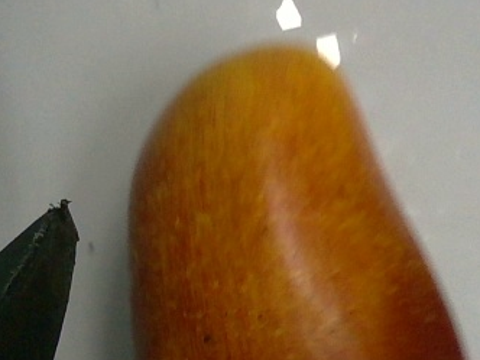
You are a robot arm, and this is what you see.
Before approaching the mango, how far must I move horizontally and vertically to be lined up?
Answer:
0.3 centimetres to the left, 0.5 centimetres down
